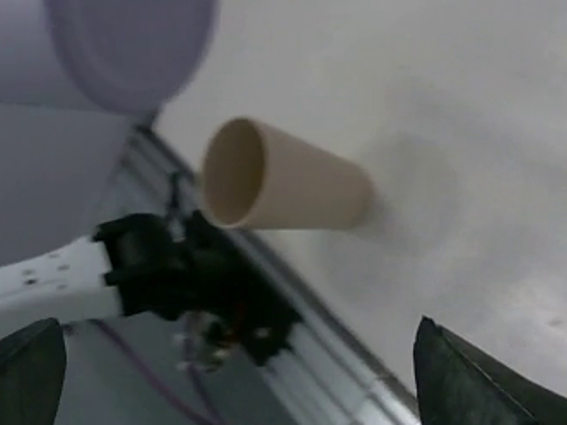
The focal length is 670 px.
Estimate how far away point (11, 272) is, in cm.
56.1
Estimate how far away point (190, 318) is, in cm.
72.4
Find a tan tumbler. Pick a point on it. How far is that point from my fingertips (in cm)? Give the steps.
Where the fingertips would meet: at (237, 332), depth: about 14.9 cm
Tan tumbler: at (268, 180), depth: about 48.2 cm
Ahead = object depth - fingertip depth = 48.2 - 14.9 = 33.3 cm
Right of the fingertips: about 1.1 cm
Down from the fingertips: about -6.8 cm
Total distance = sqrt(ahead^2 + right^2 + down^2) = sqrt(33.3^2 + 1.1^2 + (-6.8)^2) = 34.0 cm
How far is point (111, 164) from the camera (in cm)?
89.5
